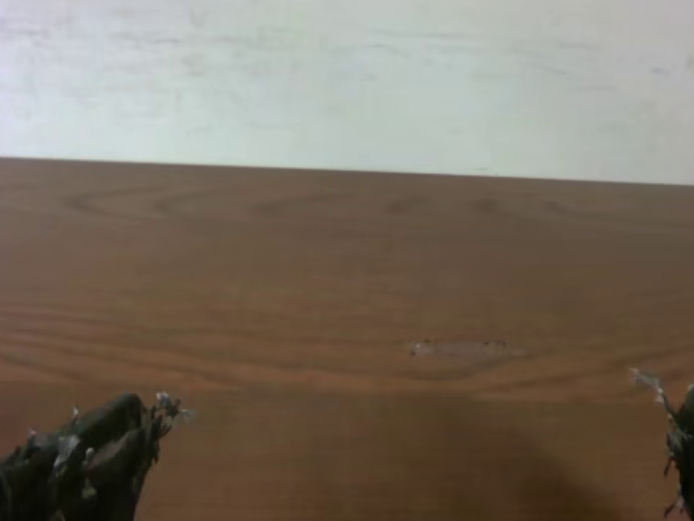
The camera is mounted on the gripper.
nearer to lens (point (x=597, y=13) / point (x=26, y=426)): Point (x=26, y=426)
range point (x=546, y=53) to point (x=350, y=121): 225 millimeters
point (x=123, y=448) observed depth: 88 millimeters
